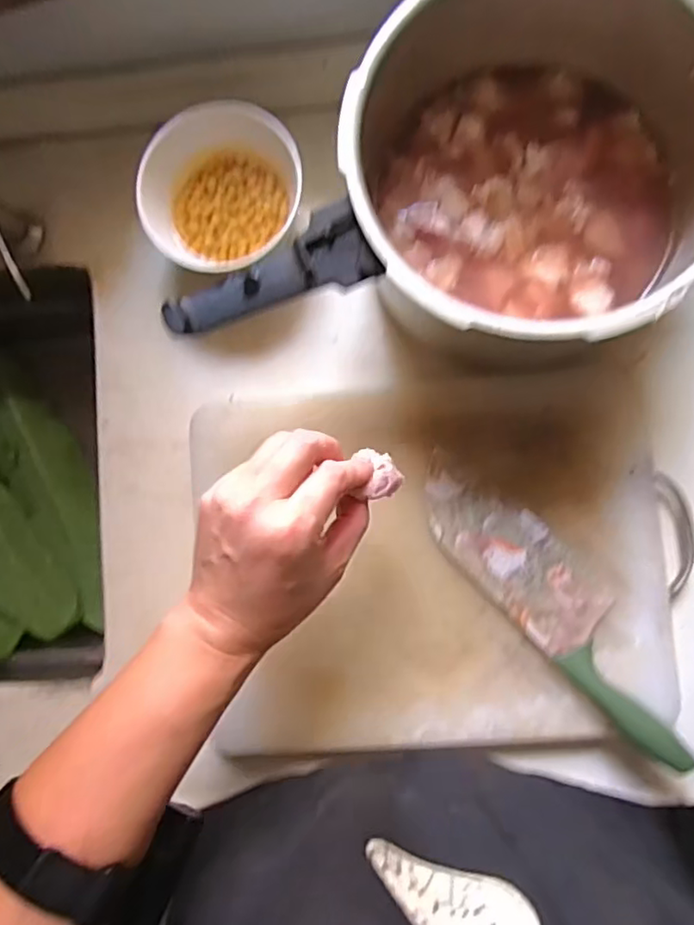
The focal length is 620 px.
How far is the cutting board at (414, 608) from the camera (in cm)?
47.6
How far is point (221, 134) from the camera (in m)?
0.45
